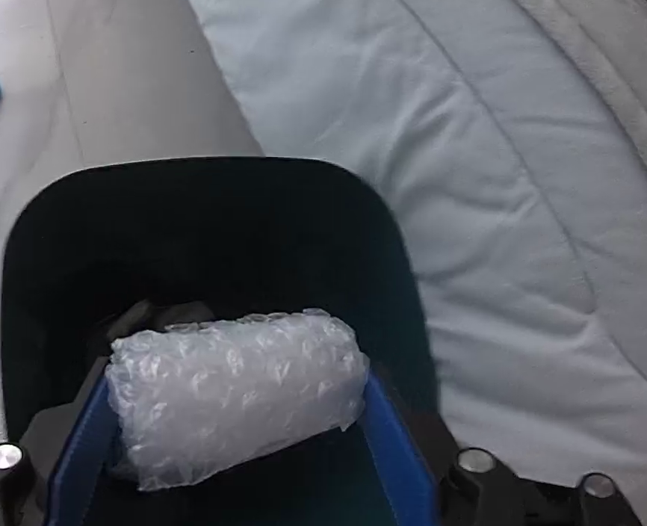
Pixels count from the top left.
[request] Determine whether the spot at pixel column 149, row 442 is positioned at a distance of less than 4.1 centimetres from the camera. Return a boolean.
[reply] False
[request] How far does the spot at pixel column 228, row 96 sit from the spot at pixel column 528, row 365, in centimeters?
[reply] 53.2 centimetres.
[request] I need to know which is nearer the camera, the spot at pixel column 528, row 365 or the spot at pixel column 217, row 171.
[reply] The spot at pixel column 528, row 365.
[request] Please tell me the depth of the spot at pixel column 462, row 23 as seen from the camera. Use centimeters.
[reply] 19.3 centimetres.
